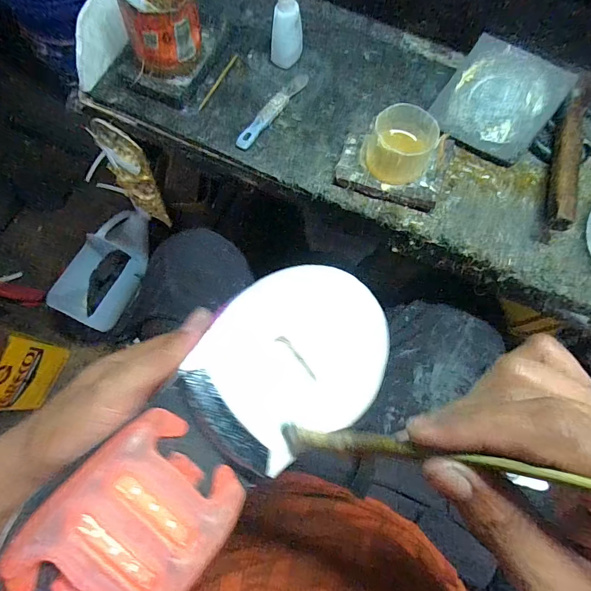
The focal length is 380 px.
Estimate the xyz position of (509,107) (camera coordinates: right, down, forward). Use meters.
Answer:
(0.243, -0.213, 0.430)

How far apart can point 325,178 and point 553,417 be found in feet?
1.217

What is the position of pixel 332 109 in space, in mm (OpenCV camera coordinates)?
(46, -232, 473)

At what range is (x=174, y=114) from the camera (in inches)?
17.78

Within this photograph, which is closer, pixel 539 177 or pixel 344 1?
pixel 539 177

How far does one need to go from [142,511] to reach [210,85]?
1.547ft

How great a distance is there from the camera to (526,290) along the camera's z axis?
42.1cm

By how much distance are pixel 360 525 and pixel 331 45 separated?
21.72 inches

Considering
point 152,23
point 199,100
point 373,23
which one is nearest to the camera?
point 152,23

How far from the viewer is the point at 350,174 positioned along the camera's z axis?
1.401ft

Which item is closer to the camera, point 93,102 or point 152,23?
point 152,23

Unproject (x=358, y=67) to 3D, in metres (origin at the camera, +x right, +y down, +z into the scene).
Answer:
(0.081, -0.295, 0.491)

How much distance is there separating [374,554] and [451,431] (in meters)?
0.222

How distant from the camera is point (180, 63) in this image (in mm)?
441

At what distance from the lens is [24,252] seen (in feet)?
3.329

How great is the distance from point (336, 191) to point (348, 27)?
0.253 metres

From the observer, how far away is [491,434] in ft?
0.406

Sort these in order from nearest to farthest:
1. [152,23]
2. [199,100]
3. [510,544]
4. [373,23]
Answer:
[510,544] < [152,23] < [199,100] < [373,23]

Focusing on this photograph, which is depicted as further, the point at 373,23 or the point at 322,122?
the point at 373,23

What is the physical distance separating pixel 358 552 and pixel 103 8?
0.620 meters

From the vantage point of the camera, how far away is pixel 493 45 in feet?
1.428

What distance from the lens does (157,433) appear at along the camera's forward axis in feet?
0.591

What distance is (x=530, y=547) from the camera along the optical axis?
129 mm
